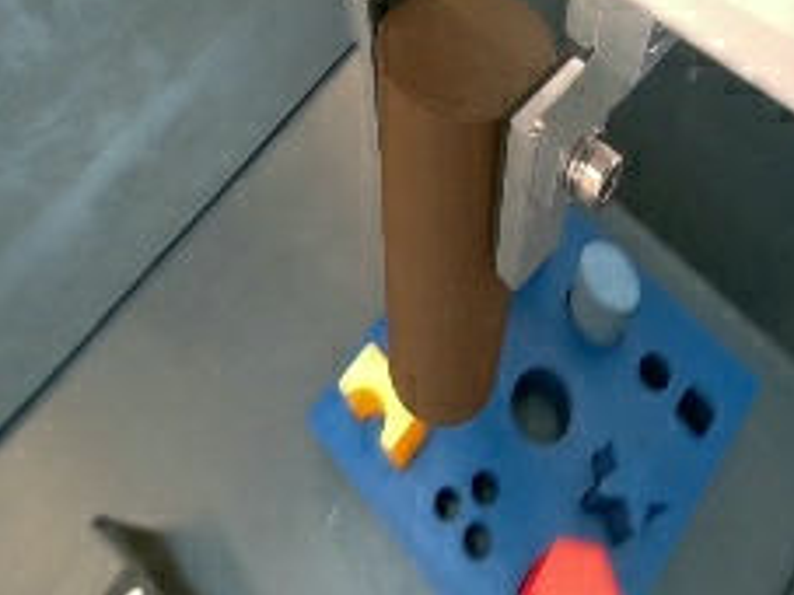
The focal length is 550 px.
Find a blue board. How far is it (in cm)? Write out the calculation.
Pixel: (655, 414)
Edges: (428, 577), (727, 351)
Apparent size = √((727 - 428)² + (577 - 351)²) = 375 px
Real size ≈ 24.0 cm
Distance from the camera = focal length · real size / apparent size = 550 · 24.0 / 375 = 35.2 cm
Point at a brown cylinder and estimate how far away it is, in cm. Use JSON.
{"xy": [456, 61], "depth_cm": 11.6}
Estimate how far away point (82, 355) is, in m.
0.481
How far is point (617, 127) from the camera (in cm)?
45.2
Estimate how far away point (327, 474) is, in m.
0.432
